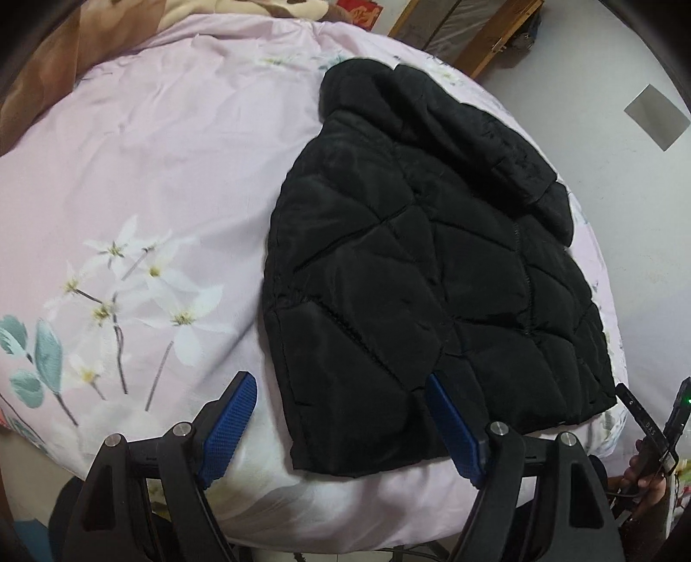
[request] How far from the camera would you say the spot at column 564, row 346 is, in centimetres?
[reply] 20.7 centimetres
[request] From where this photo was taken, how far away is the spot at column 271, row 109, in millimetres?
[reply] 247 millimetres
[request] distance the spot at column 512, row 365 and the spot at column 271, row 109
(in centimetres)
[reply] 35.5 centimetres
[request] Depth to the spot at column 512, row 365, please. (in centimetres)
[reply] 16.7 centimetres
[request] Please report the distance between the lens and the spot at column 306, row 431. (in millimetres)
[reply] 102 millimetres
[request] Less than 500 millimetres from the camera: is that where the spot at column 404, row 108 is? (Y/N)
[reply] Y
